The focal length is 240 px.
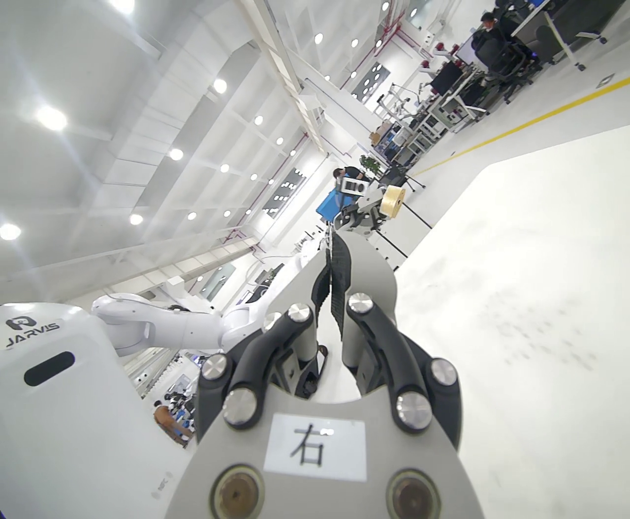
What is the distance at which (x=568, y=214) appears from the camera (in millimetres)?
283

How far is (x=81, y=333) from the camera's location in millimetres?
345

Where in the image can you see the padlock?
[394,201]

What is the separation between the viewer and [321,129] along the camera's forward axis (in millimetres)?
6552

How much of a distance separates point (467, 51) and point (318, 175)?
13.275 ft

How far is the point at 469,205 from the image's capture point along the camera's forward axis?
21.79 inches

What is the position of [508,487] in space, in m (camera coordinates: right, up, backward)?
(0.149, -0.190, -0.160)

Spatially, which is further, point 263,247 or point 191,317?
point 263,247

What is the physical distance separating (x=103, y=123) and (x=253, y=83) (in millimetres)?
2601

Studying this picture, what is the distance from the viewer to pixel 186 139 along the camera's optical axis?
144.38 inches

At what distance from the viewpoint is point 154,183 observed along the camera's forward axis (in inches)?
147.40

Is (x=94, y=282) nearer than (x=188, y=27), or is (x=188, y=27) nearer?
(x=188, y=27)

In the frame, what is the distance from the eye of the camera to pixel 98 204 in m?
3.101

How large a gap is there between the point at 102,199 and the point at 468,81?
6295mm

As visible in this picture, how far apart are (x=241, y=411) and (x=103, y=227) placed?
4800 millimetres

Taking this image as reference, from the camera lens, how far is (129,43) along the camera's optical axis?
7.120ft

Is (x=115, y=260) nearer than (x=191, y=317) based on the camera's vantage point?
No

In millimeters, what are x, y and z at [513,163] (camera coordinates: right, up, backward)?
(425, 189, -492)
